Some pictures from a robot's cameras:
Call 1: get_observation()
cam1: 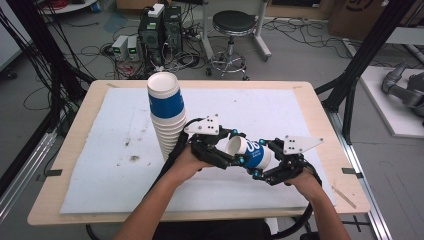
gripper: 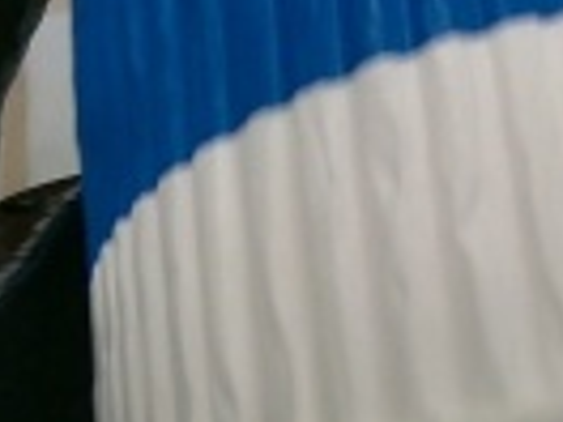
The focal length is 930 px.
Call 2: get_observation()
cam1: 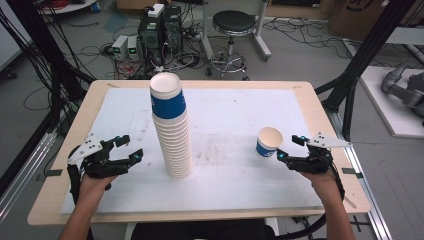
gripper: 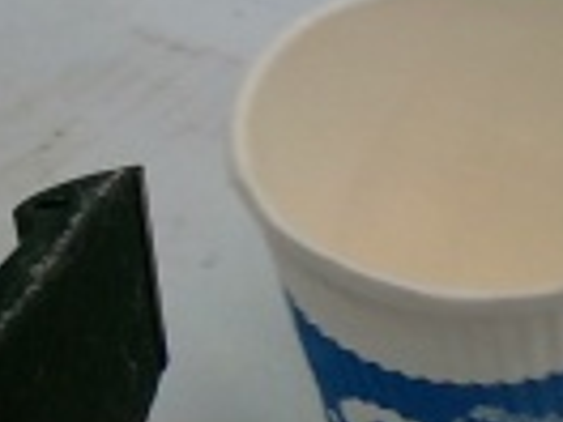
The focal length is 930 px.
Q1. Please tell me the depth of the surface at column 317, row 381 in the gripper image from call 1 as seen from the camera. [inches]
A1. 2.7

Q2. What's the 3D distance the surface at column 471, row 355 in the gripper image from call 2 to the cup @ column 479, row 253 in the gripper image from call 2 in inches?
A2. 2.4

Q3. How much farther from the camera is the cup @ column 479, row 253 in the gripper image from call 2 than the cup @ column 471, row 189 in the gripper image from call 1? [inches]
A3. 4.6

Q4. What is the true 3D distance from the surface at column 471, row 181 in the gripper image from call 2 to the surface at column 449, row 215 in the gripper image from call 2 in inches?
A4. 0.3

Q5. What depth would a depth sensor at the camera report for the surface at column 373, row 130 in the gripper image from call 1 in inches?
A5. 2.9

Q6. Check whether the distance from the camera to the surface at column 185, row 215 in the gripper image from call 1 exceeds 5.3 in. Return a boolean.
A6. false

